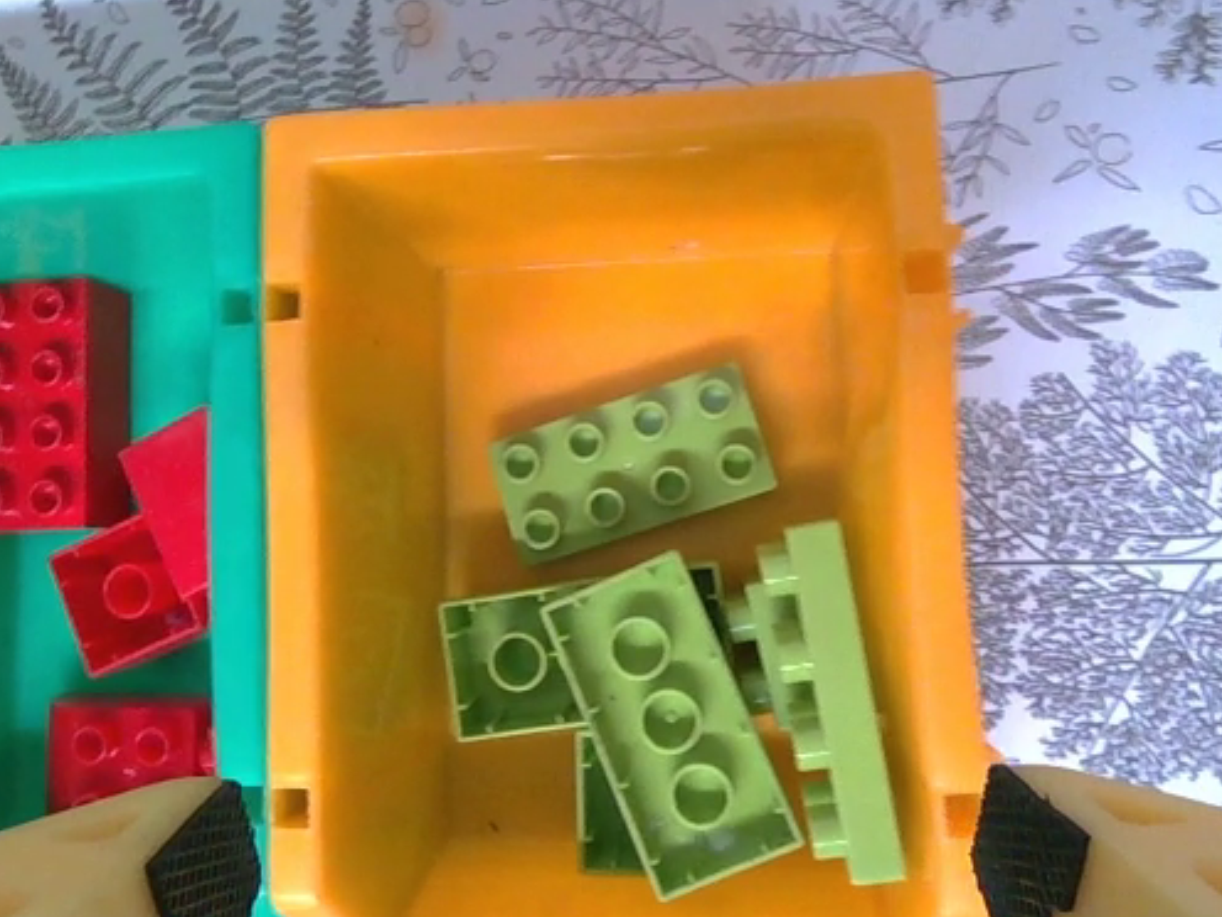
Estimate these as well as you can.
Question: Determine whether the light green lego at (671, 452) is narrower than 1.7 cm. Yes or no?
Answer: no

Question: Could you tell me how long the light green lego at (671, 452) is in the real world, in centimetres?
Answer: roughly 6.3 cm

Question: Taking depth into account, what's the distance between the long red plastic brick at (50, 338) and the light green lego at (671, 452), in centimetres?
Answer: roughly 15.9 cm

